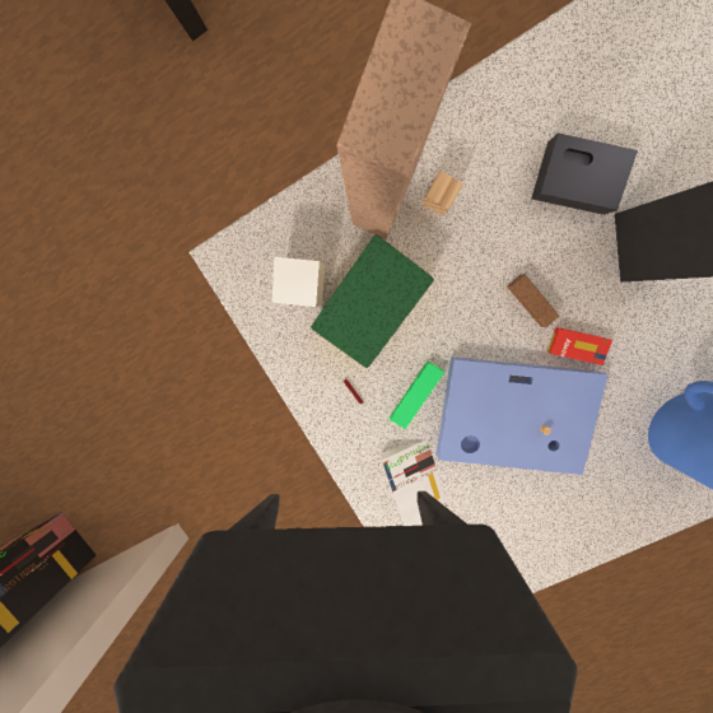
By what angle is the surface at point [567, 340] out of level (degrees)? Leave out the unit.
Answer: 0
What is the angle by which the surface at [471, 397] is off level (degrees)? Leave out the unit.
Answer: 0
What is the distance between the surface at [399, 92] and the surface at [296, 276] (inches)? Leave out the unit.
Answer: 6.2
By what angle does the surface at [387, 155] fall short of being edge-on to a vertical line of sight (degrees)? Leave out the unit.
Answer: 90
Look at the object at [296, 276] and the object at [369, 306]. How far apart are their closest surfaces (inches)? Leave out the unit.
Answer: 0.2
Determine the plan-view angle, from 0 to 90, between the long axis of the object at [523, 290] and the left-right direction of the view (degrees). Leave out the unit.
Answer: 47
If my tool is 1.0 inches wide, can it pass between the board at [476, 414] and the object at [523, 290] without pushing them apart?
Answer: Yes.
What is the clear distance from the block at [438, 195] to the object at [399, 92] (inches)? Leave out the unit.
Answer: 0.7
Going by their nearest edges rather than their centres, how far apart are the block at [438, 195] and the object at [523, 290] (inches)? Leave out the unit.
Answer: 3.5
